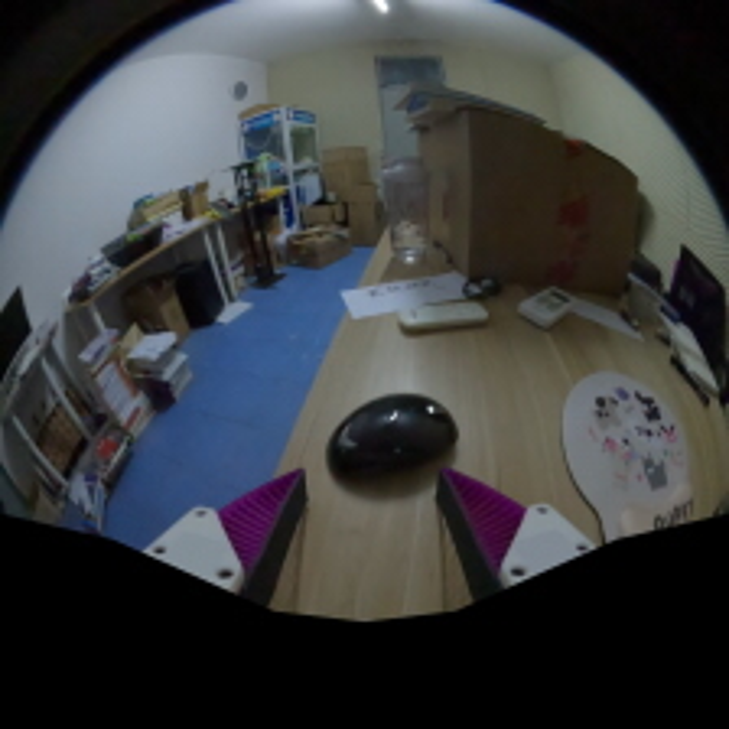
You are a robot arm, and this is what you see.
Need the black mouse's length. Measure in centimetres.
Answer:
9.9 centimeters
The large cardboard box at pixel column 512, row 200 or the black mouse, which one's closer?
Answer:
the black mouse
